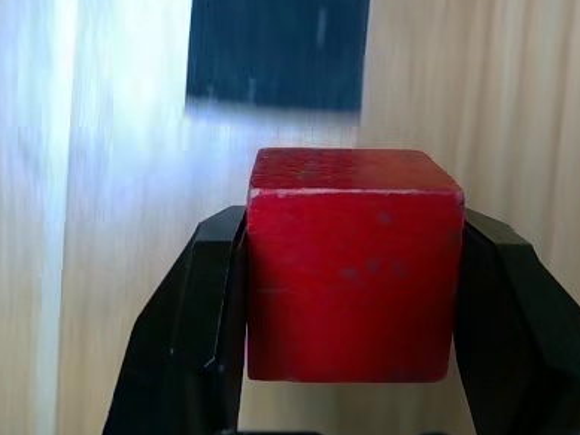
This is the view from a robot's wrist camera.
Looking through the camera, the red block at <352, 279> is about 0.11m away.
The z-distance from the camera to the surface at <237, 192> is 0.15m.
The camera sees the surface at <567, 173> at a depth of 0.15m.
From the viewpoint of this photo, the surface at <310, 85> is 0.15m away.
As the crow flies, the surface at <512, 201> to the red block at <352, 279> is 0.06m.
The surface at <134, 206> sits 0.15m from the camera.
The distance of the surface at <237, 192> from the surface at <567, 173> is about 0.08m.
